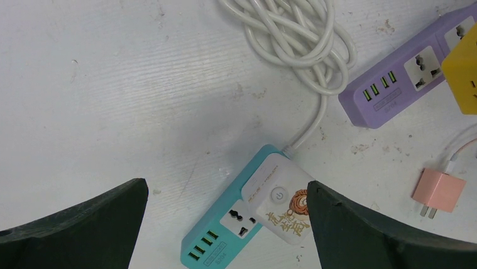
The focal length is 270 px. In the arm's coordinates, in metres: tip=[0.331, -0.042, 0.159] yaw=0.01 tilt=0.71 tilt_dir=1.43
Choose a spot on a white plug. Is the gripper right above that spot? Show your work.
White plug: at (274, 189)
Where the gripper would land: (214, 143)
Offset right in the picture ~ 0.045 m
Offset up in the picture ~ -0.024 m
Picture right, in the arm's axes = (cos(yaw), sin(yaw)) = (cos(0.01), sin(0.01)) = (1.000, 0.010)
Picture up, in the arm's axes = (-sin(yaw), cos(yaw)) = (-0.010, 1.000)
Move = offset right * picture right + offset up * picture up = 0.045 * (1.000, 0.010) + (-0.024) * (-0.010, 1.000) = (0.045, -0.024) m
Goal = tip + move = (0.331, -0.042) + (0.045, -0.024) = (0.376, -0.066) m
Length of the move = sqrt(0.045**2 + (-0.024)**2) = 0.051 m
Lined up (within 0.02 m)? 0.051 >= 0.02, so no
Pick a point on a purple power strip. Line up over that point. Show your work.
Purple power strip: at (372, 111)
Where the gripper would land: (214, 143)
Offset right in the picture ~ 0.161 m
Offset up in the picture ~ 0.036 m
Picture right, in the arm's axes = (cos(yaw), sin(yaw)) = (cos(0.01), sin(0.01)) = (1.000, 0.010)
Picture up, in the arm's axes = (-sin(yaw), cos(yaw)) = (-0.010, 1.000)
Move = offset right * picture right + offset up * picture up = 0.161 * (1.000, 0.010) + 0.036 * (-0.010, 1.000) = (0.161, 0.038) m
Goal = tip + move = (0.331, -0.042) + (0.161, 0.038) = (0.492, -0.004) m
Length of the move = sqrt(0.161**2 + 0.038**2) = 0.165 m
Lined up to begin with (within 0.02 m)? 0.165 >= 0.02, so no
